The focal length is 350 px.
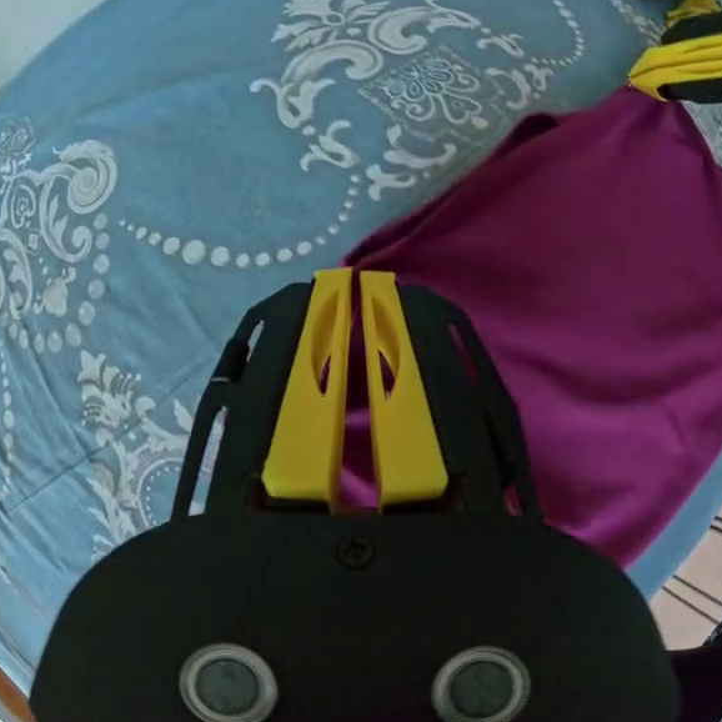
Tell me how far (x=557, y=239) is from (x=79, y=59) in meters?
1.00

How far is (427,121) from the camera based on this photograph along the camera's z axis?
415 mm

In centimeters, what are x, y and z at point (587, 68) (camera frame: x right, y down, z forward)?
(42.1, -49.9, 40.5)

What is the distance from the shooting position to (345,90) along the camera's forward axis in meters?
0.42

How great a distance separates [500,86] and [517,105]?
1.73 inches

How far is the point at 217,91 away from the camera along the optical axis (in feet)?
1.37

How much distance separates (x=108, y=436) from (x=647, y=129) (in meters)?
0.95

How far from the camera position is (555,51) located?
0.41 meters

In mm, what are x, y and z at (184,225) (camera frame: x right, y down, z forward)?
(-243, -176, 419)

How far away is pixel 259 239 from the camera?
41.7 cm

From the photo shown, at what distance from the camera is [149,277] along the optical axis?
420mm

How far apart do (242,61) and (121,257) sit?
0.37 meters

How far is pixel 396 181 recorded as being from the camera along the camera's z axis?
0.41 m

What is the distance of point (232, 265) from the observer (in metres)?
0.42

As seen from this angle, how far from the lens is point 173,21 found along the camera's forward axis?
0.42 meters

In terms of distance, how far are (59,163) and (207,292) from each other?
1.421 ft

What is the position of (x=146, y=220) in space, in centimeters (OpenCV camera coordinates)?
(-31.0, -18.8, 42.1)

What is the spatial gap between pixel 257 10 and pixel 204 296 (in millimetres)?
553
